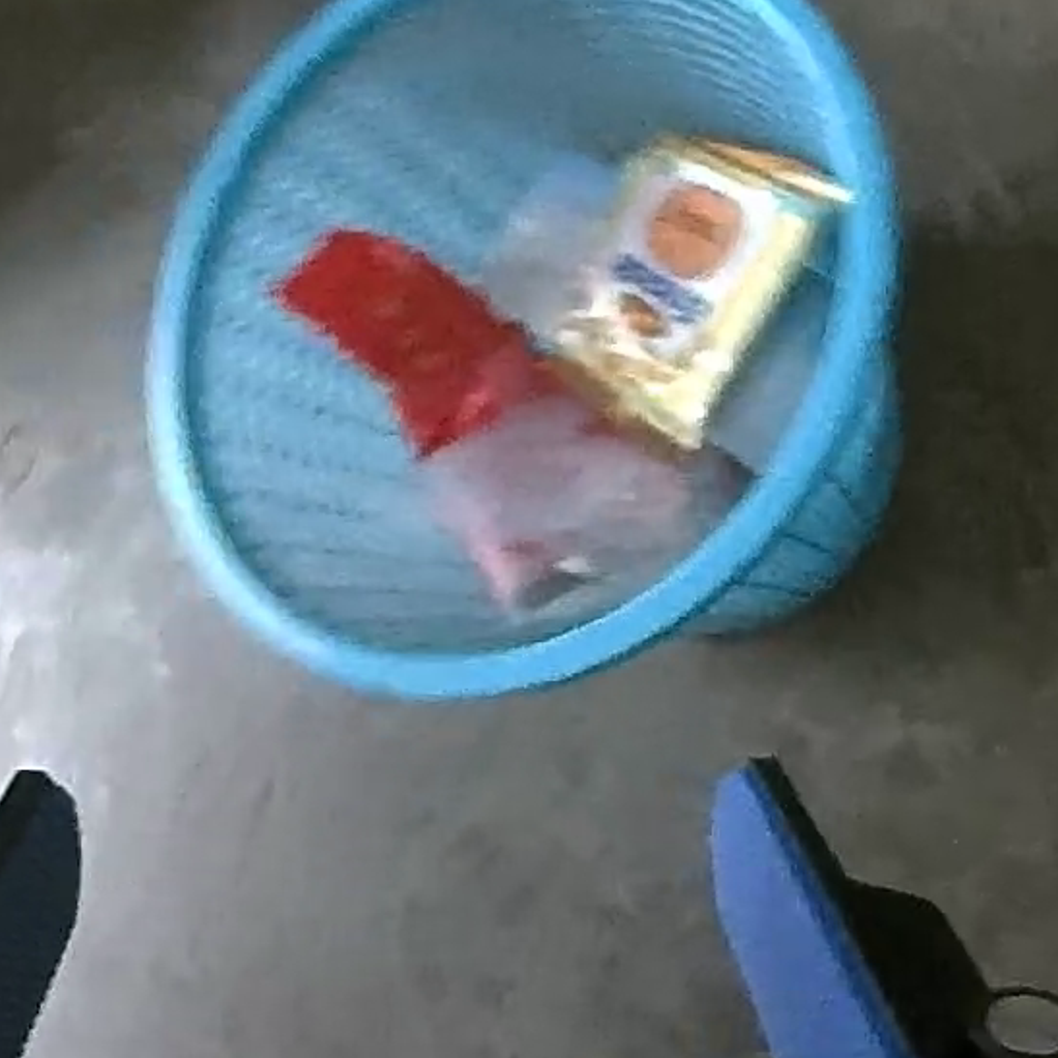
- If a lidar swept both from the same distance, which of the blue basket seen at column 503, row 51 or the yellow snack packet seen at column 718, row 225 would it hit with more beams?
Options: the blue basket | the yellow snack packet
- the blue basket
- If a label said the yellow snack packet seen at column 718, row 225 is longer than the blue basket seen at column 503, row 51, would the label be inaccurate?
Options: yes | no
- yes
